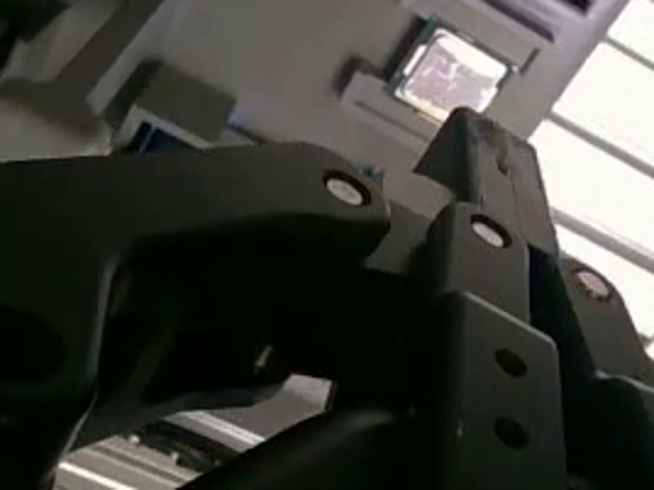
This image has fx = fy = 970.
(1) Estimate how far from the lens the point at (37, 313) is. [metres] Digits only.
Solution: 0.077
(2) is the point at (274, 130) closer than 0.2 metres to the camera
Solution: no
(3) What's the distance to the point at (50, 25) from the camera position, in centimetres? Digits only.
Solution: 36.5
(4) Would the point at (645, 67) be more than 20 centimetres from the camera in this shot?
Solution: yes
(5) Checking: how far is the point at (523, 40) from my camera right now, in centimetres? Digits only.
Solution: 34.5
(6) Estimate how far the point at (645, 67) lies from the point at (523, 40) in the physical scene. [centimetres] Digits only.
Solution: 5.5
